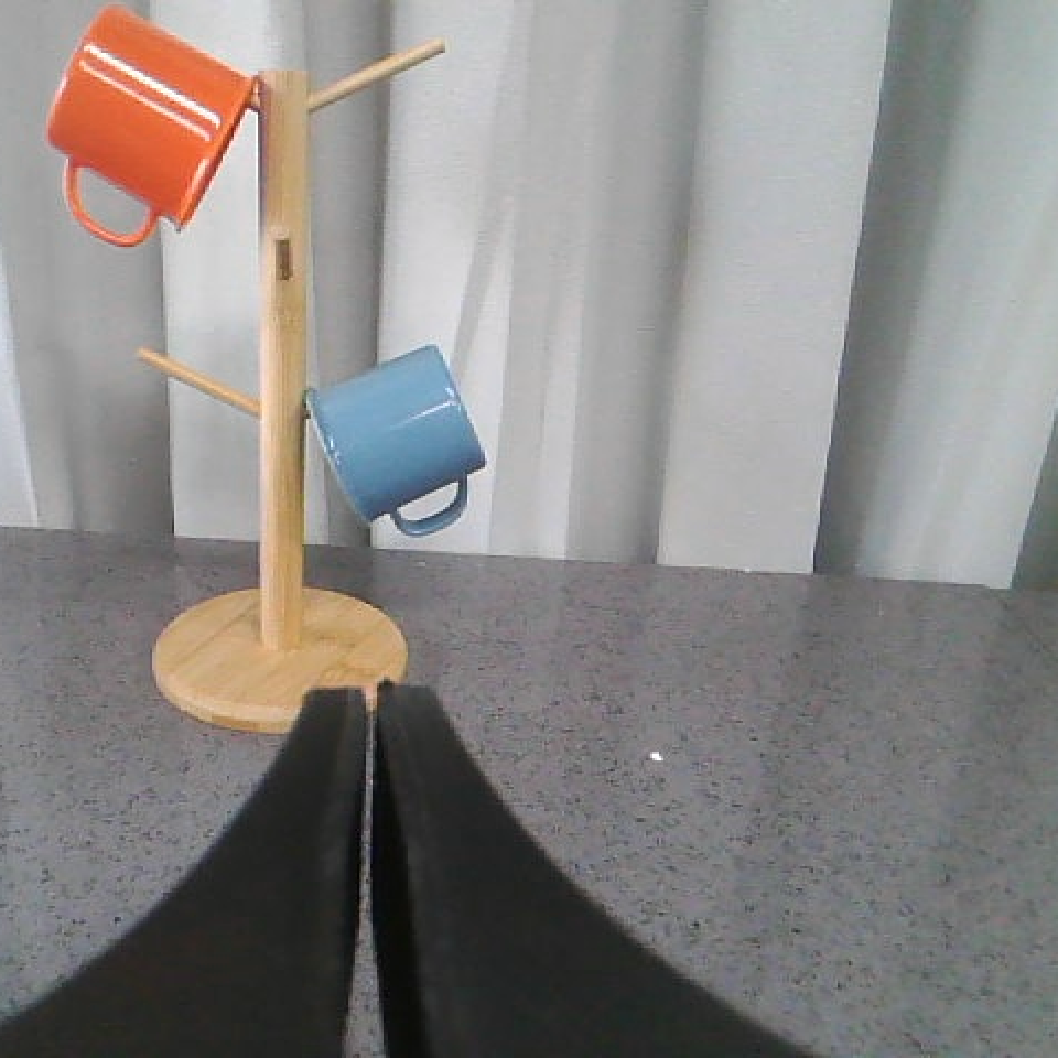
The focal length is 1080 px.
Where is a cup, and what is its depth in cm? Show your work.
Location: (144, 111)
Opposite edges: (57, 95), (212, 174)
Size in pixels = sqrt((212 - 57)^2 + (174 - 95)^2) = 174 px
Real size ≈ 6.7 cm
Distance = focal length * real size / size in pixels = 1080 * 6.7 / 174 = 41.6 cm
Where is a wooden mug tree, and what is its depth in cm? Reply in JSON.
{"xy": [236, 660], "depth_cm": 54.4}
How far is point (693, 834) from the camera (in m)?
0.451
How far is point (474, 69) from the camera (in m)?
0.580
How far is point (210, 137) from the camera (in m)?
0.437
